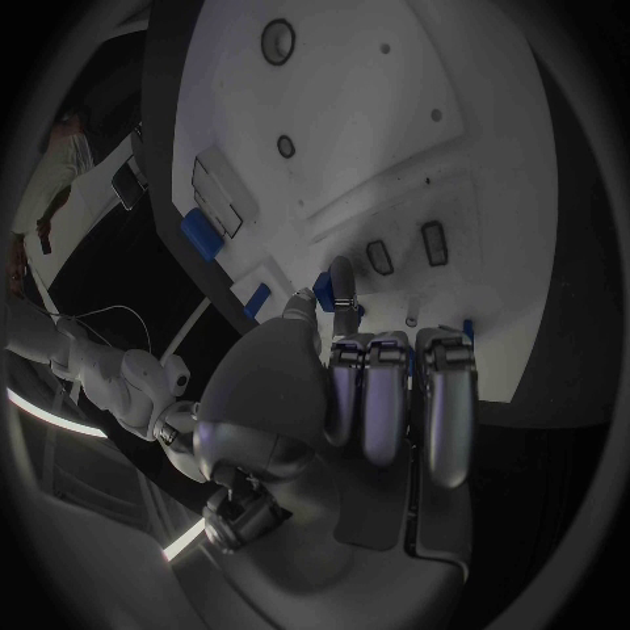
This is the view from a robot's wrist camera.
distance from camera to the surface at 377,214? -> 3.6 inches.
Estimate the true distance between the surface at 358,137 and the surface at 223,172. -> 4.7 inches.
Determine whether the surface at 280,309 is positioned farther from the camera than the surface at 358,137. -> Yes.
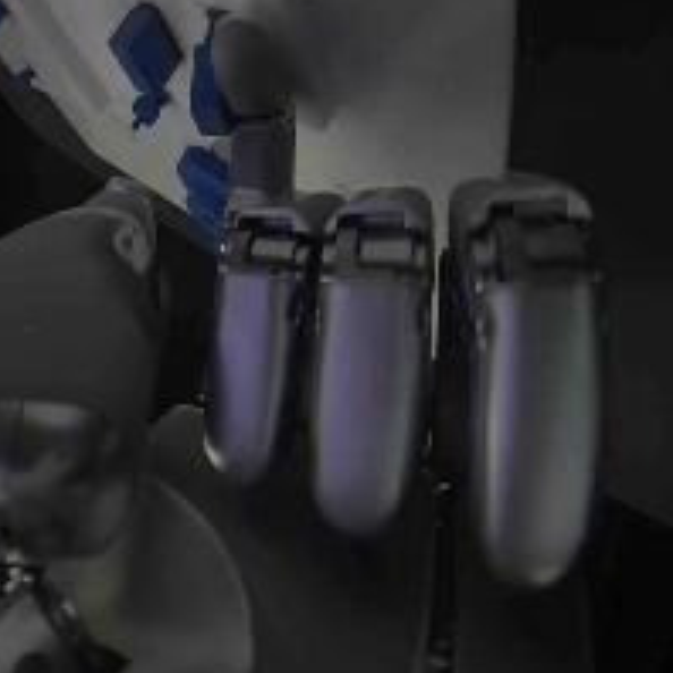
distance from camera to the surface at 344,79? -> 4.8 inches.
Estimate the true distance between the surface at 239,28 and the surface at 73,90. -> 7.6 inches.
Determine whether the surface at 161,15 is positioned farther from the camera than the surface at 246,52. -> Yes.
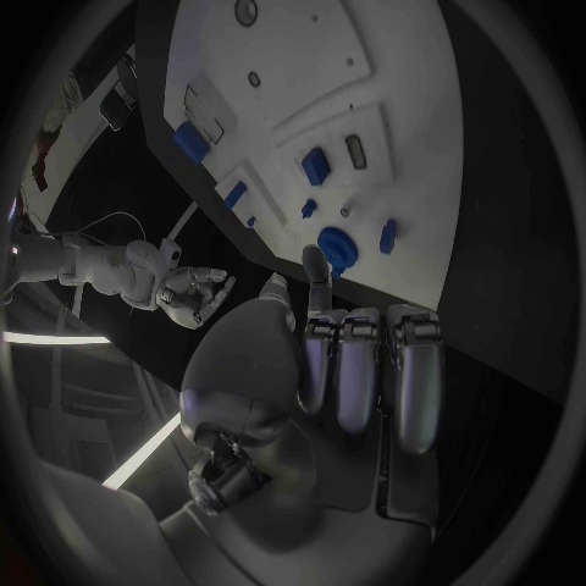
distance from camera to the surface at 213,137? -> 6.2 inches.
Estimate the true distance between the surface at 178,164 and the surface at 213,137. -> 12.6 inches.
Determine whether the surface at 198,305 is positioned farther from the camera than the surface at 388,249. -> Yes.
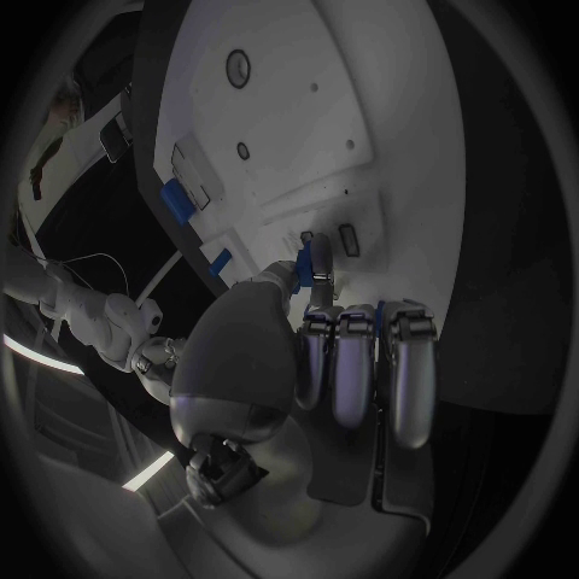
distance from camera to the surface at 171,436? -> 39.4 inches.
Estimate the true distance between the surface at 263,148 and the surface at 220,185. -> 3.3 inches.
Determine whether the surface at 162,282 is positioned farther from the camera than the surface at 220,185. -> Yes.
